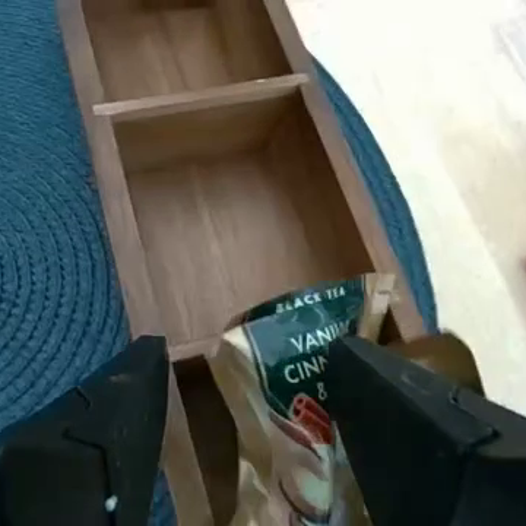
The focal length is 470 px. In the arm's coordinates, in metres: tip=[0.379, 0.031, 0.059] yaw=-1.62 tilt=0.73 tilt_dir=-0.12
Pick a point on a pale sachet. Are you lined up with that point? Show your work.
Pale sachet: at (307, 383)
Where the gripper would land if it went straight down: (249, 348)
Gap right in the picture: about 0.013 m
Gap up in the picture: about -0.008 m
Picture right, in the arm's axes = (cos(yaw), sin(yaw)) = (cos(-1.62), sin(-1.62)) = (-0.049, -0.999)
Picture up, in the arm's axes = (-sin(yaw), cos(yaw)) = (0.999, -0.049)
Move = gap right * picture right + gap up * picture up = 0.013 * (-0.049, -0.999) + (-0.008) * (0.999, -0.049) = (-0.009, -0.013) m
New position = tip + move = (0.379, 0.031) + (-0.009, -0.013) = (0.370, 0.018) m
Distance to move = sqrt((-0.009)^2 + (-0.013)^2) = 0.016 m
Lined up (within 0.02 m)? 0.016 < 0.02, so yes
